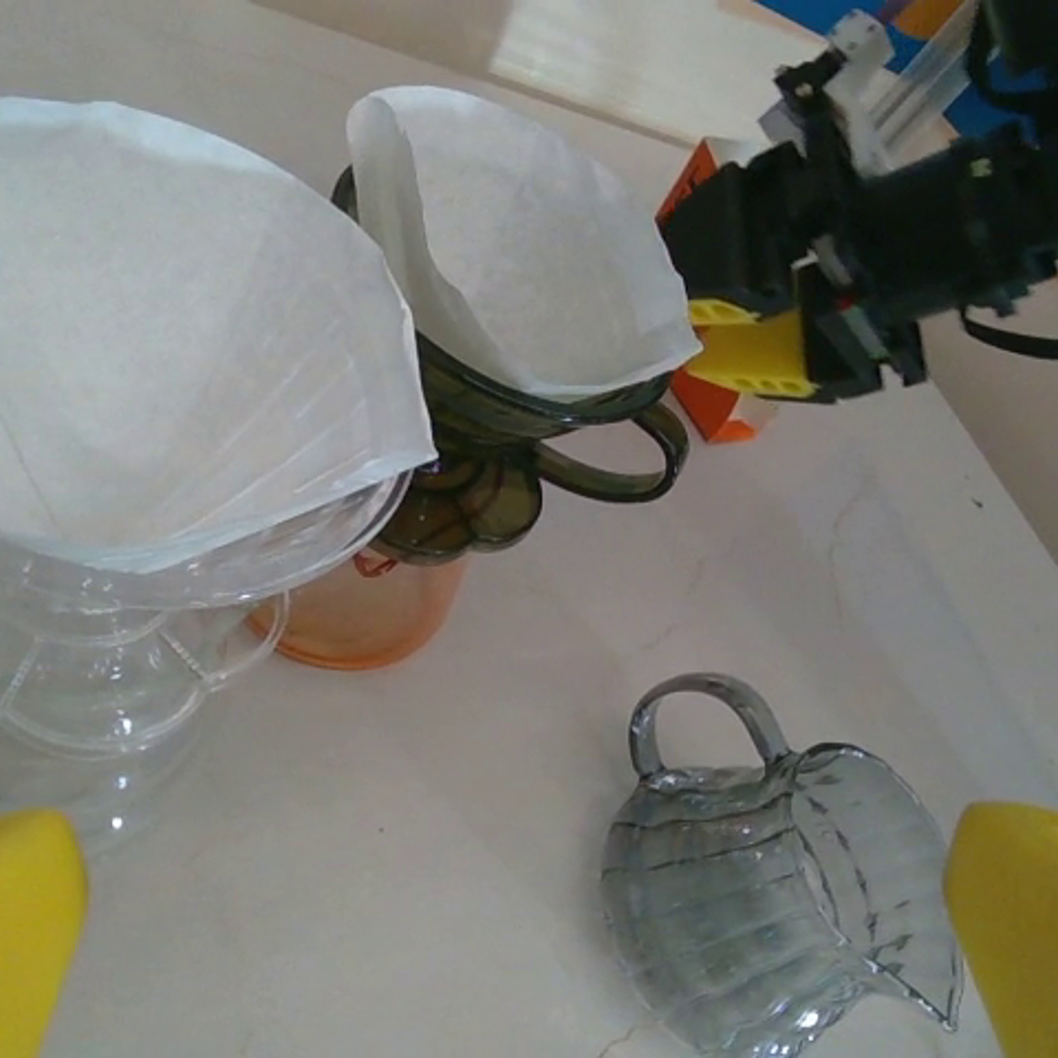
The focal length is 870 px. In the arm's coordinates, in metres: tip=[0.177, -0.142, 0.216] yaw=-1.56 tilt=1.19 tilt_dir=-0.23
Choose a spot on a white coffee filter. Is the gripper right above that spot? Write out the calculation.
White coffee filter: at (80, 331)
Where the gripper would land: below the picture
Offset right in the picture ~ -0.068 m
Offset up in the picture ~ 0.112 m
Picture right, in the arm's axes = (cos(yaw), sin(yaw)) = (cos(-1.56), sin(-1.56)) = (0.011, -1.000)
Picture up, in the arm's axes = (-sin(yaw), cos(yaw)) = (1.000, 0.011)
Move = offset right * picture right + offset up * picture up = -0.068 * (0.011, -1.000) + 0.112 * (1.000, 0.011) = (0.111, 0.069) m
Goal = tip + move = (0.177, -0.142) + (0.111, 0.069) = (0.288, -0.073) m
Length of the move = sqrt(0.111**2 + 0.069**2) = 0.131 m
Lined up (within 0.02 m)? 0.131 >= 0.02, so no
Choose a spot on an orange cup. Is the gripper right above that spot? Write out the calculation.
Orange cup: at (362, 629)
Where the gripper would land: below the picture
Offset right in the picture ~ 0.045 m
Offset up in the picture ~ 0.151 m
Picture right, in the arm's axes = (cos(yaw), sin(yaw)) = (cos(-1.56), sin(-1.56)) = (0.011, -1.000)
Picture up, in the arm's axes = (-sin(yaw), cos(yaw)) = (1.000, 0.011)
Move = offset right * picture right + offset up * picture up = 0.045 * (0.011, -1.000) + 0.151 * (1.000, 0.011) = (0.151, -0.043) m
Goal = tip + move = (0.177, -0.142) + (0.151, -0.043) = (0.328, -0.185) m
Length of the move = sqrt(0.151**2 + (-0.043)**2) = 0.157 m
Lined up (within 0.02 m)? 0.157 >= 0.02, so no
